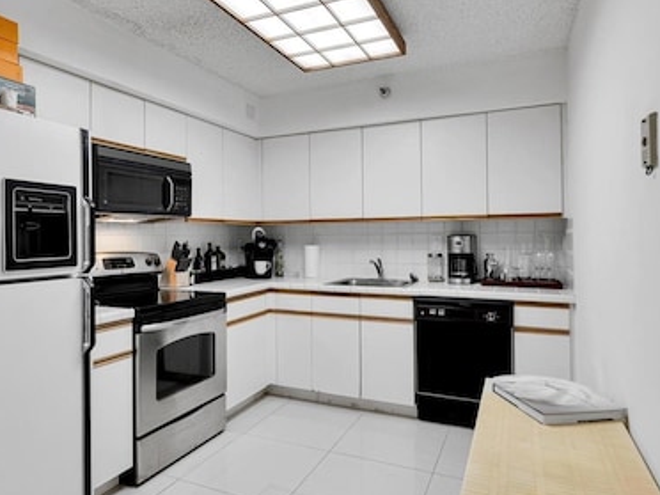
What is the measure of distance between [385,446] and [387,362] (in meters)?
0.59

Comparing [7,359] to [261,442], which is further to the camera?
[261,442]

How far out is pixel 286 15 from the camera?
7.43 feet

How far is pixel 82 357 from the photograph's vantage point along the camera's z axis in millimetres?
1777

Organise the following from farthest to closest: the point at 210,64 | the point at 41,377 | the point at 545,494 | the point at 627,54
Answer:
the point at 210,64 → the point at 41,377 → the point at 627,54 → the point at 545,494

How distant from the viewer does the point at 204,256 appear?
3.68m

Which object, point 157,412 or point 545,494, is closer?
point 545,494

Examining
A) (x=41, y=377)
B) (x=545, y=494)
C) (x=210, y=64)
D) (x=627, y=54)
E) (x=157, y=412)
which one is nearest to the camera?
(x=545, y=494)

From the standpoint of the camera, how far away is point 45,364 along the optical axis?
64.1 inches

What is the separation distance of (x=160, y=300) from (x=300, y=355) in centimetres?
126

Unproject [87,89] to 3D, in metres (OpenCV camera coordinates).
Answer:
(-1.32, -0.86, 2.41)

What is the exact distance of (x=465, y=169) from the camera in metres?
3.33

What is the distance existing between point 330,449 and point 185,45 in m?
2.66

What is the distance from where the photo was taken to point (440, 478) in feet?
7.98

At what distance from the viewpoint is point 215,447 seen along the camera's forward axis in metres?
2.74

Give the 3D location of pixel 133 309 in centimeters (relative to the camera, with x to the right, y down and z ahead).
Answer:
(-101, 31, 231)

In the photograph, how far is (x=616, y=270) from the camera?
5.12ft

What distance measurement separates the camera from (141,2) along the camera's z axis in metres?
2.27

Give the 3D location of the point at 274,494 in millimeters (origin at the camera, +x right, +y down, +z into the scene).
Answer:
(-278, 1201, 2262)

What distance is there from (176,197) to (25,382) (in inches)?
58.8

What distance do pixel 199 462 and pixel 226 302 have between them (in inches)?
37.1

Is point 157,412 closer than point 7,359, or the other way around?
point 7,359

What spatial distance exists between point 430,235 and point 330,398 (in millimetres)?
1503
